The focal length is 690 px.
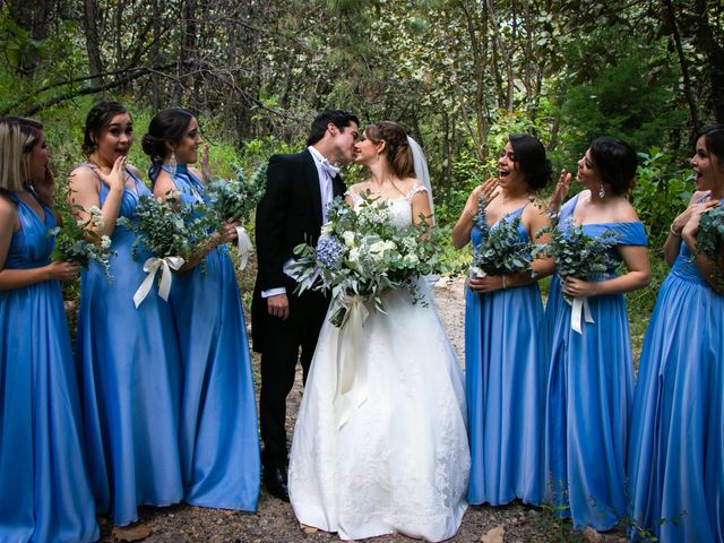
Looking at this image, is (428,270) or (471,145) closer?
(428,270)

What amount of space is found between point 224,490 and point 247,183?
6.47 ft

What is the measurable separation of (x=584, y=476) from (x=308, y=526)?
170cm

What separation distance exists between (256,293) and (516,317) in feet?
5.71

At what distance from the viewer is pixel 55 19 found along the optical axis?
9.71 meters

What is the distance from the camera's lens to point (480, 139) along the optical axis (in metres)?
15.3

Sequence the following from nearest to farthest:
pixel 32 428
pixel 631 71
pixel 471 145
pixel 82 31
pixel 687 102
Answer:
pixel 32 428
pixel 687 102
pixel 631 71
pixel 82 31
pixel 471 145

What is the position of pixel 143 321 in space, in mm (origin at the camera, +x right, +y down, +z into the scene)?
(-1320, 304, 4160)

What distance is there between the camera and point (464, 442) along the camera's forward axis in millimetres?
4418

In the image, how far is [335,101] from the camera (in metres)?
13.2

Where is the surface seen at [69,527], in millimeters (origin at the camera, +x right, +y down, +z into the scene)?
(-1612, 1413, 3803)

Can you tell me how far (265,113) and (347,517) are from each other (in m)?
7.20

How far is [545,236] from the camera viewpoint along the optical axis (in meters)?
4.42

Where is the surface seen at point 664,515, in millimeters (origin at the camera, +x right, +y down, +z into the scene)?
(1689, 1361, 3850)

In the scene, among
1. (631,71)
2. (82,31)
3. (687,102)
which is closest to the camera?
(687,102)

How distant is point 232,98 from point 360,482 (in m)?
6.73

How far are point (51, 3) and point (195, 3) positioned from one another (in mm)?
1955

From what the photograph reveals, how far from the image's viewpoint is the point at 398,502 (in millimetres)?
4105

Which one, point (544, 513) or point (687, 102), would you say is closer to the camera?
point (544, 513)

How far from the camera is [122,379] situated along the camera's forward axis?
4.08 m

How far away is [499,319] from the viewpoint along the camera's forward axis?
4488 mm

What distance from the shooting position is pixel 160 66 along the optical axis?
30.6ft

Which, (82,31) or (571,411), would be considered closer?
(571,411)
